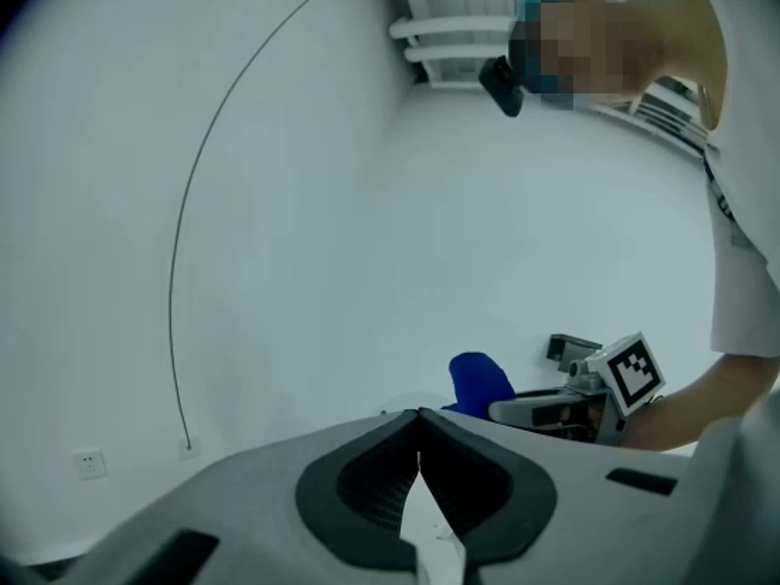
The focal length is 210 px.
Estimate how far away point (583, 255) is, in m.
0.743
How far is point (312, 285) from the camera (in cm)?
89.9
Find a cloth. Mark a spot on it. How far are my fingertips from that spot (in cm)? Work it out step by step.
Where the fingertips would meet: pixel (420, 402), depth ≈ 11.0 cm
Cloth: pixel (479, 381), depth ≈ 25.4 cm
Forward = object depth - fingertip depth = 25.4 - 11.0 = 14.4 cm
Right of the fingertips ≈ 8.5 cm
Down from the fingertips ≈ 4.4 cm
Total distance = √(forward² + right² + down²) = √(14.4² + 8.5² + 4.4²) = 17.3 cm
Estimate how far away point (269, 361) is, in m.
0.761
